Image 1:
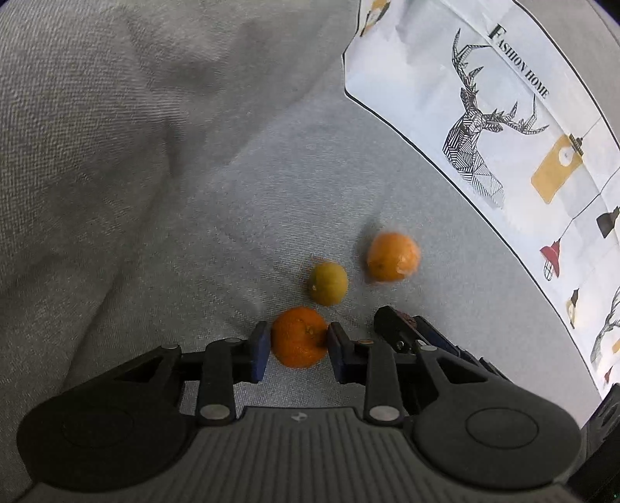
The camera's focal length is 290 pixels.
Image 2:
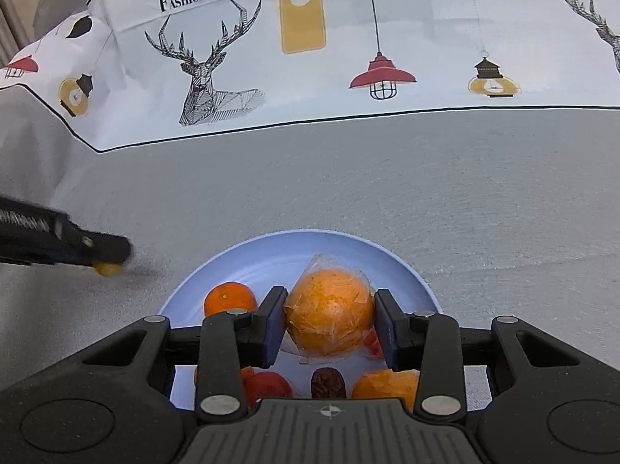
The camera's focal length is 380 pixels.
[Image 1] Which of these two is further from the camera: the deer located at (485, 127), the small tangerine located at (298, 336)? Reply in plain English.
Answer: In terms of distance to the camera, between the deer located at (485, 127) and the small tangerine located at (298, 336) the larger belongs to the deer.
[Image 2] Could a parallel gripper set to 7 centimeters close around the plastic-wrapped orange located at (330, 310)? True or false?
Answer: True
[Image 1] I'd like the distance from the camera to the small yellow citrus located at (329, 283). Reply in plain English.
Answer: The z-distance from the camera to the small yellow citrus located at (329, 283) is 18.3 centimeters.
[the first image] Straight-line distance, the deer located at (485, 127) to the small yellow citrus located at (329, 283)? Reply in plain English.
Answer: As the crow flies, the deer located at (485, 127) to the small yellow citrus located at (329, 283) is 32.8 centimeters.
